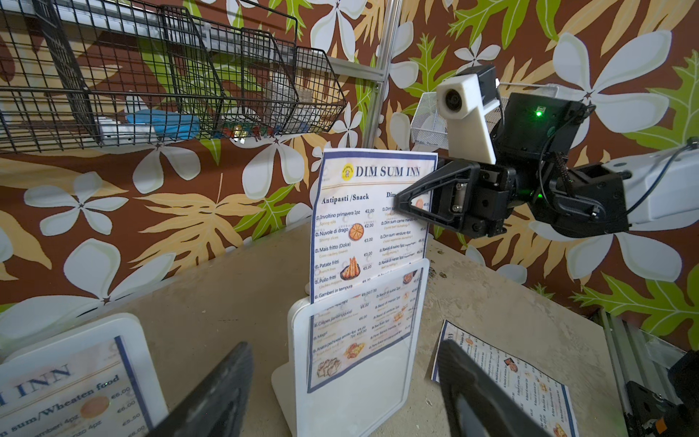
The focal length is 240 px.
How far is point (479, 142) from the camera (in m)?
0.234
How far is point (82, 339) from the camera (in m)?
0.152
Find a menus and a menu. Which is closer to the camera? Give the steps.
Menus: at (540, 395), depth ~ 39.3 cm
Menu: at (365, 240), depth ~ 21.3 cm
Comparison: 21.3 < 39.3
Closer to the camera: menu
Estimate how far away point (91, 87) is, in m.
0.312
